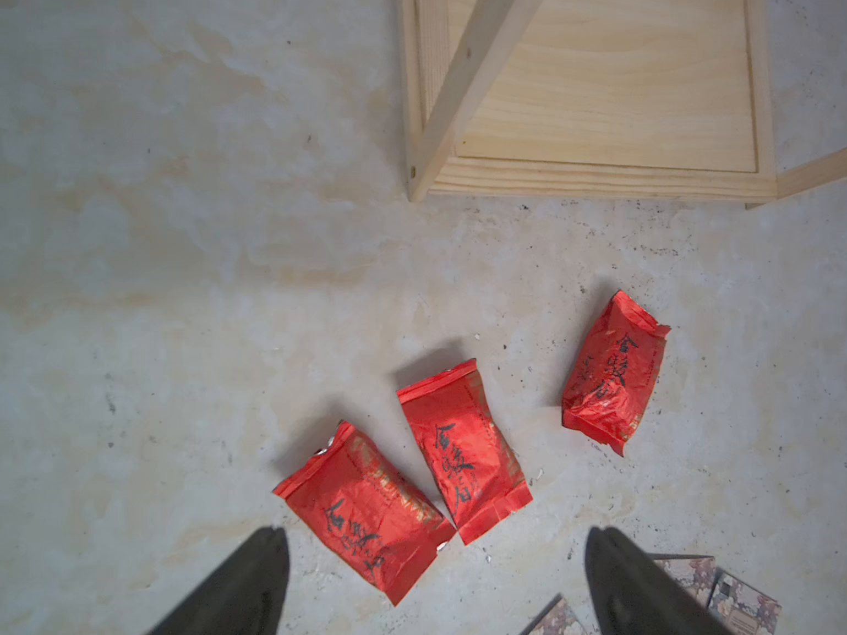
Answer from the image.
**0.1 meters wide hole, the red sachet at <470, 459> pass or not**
Yes.

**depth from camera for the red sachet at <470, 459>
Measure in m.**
0.230

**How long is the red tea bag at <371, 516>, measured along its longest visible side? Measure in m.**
0.091

